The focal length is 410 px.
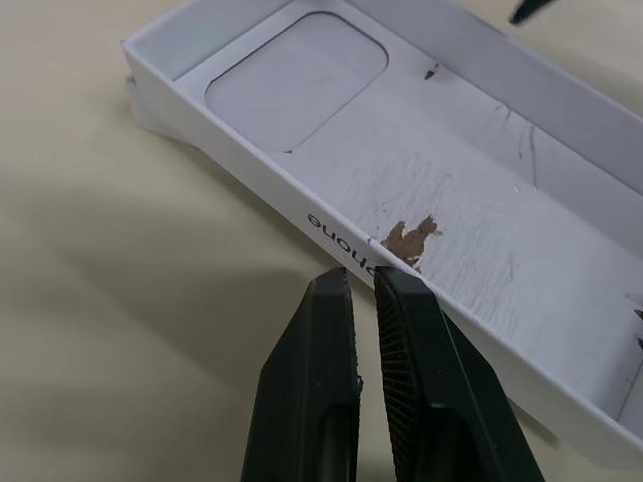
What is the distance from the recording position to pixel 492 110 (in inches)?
6.36

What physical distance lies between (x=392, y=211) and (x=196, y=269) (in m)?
0.068

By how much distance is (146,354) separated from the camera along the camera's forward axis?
0.388ft

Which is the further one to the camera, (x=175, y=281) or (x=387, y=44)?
(x=387, y=44)

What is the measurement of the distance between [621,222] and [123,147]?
0.191 meters

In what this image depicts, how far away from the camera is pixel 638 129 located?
145mm

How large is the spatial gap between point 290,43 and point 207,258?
0.092 metres

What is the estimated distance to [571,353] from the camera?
0.124 metres

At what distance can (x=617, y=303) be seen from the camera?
134 mm

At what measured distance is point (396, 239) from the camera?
132 millimetres

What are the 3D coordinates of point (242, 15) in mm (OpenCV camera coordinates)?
(-30, -84, 152)

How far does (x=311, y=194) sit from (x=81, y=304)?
79 mm

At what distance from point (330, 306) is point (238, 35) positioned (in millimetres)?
126

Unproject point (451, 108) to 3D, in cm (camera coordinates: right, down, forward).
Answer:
(5.1, -5.2, 15.9)

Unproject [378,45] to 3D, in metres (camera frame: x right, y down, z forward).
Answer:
(0.024, -0.081, 0.168)

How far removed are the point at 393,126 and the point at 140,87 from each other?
0.289 feet

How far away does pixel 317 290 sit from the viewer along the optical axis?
0.081m

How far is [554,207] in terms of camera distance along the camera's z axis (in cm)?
14.7

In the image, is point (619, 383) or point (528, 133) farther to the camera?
point (528, 133)

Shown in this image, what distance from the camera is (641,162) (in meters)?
0.150
